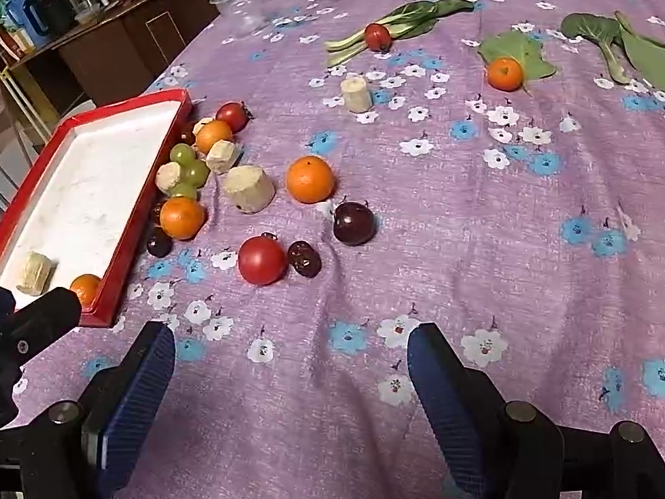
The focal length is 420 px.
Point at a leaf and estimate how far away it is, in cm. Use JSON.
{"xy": [513, 44], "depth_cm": 36.1}
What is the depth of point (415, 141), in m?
0.328
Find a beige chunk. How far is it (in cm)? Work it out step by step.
Location: (249, 185)
Endpoints: (231, 168), (265, 206)
Span in pixels = √((265 − 231)² + (206 − 168)²) = 51 px
True span ≈ 4.2 cm
Distance = focal length × true span ÷ span in pixels = 420 × 4.2 ÷ 51 = 34.6 cm
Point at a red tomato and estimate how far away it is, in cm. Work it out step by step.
Location: (260, 259)
Endpoints: (237, 260), (286, 260)
Span in pixels = 286 − 237 = 49 px
True span ≈ 3.3 cm
Distance = focal length × true span ÷ span in pixels = 420 × 3.3 ÷ 49 = 28.3 cm
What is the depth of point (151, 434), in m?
0.228
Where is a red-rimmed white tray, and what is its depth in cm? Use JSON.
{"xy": [79, 209], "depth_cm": 41.5}
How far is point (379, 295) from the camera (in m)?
0.249
